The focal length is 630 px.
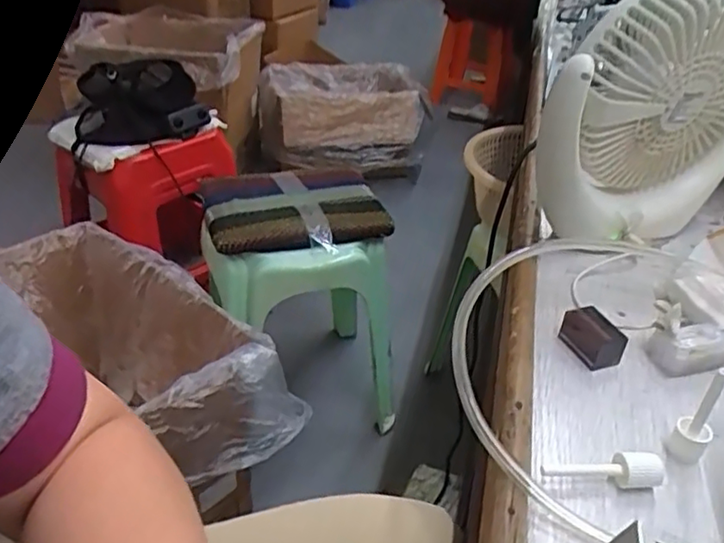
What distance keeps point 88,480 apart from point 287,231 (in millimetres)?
812

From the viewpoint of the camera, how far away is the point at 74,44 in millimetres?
1851

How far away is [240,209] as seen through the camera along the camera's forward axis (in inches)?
43.09

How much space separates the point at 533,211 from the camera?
0.60 meters

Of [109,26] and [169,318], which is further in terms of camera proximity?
[109,26]

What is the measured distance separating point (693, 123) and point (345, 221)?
2.167ft

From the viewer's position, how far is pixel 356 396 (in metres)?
1.45

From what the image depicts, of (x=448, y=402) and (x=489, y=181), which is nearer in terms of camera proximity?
(x=489, y=181)

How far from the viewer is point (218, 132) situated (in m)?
1.39

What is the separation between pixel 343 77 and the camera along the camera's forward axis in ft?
7.57

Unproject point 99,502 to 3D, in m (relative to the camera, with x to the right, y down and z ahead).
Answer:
(-0.108, 0.095, 0.259)

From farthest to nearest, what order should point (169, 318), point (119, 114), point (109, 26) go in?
point (109, 26)
point (119, 114)
point (169, 318)

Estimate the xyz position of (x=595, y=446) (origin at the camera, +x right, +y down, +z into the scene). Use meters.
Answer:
(0.137, 0.103, 0.368)

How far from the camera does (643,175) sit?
539 millimetres

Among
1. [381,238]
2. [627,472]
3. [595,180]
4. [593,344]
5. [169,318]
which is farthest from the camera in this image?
[381,238]

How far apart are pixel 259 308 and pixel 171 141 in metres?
0.48

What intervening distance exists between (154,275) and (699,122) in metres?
0.73

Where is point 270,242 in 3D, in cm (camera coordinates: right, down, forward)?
(-15.3, -4.8, 104.9)

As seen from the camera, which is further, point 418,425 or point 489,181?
point 418,425

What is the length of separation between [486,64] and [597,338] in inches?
96.29

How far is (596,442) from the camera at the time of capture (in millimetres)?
374

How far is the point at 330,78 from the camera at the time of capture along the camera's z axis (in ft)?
7.67

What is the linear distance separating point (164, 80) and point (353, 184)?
520mm
